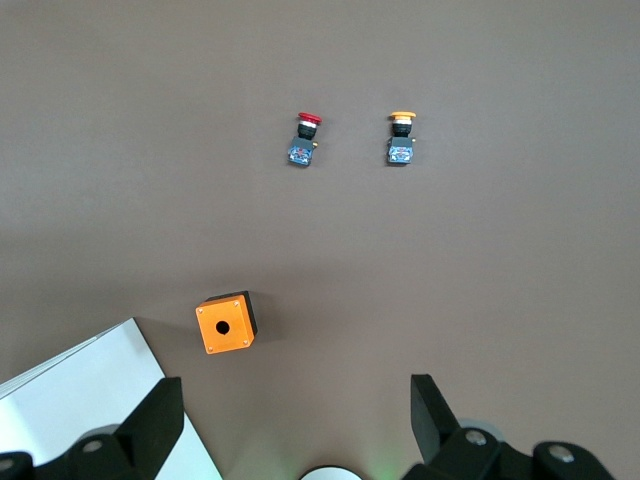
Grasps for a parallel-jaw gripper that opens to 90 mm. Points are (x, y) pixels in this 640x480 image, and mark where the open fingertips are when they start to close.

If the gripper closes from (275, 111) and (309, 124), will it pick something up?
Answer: No

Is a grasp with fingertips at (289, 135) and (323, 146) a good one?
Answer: Yes

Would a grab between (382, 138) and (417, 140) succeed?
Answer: Yes

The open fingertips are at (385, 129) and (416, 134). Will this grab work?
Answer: Yes

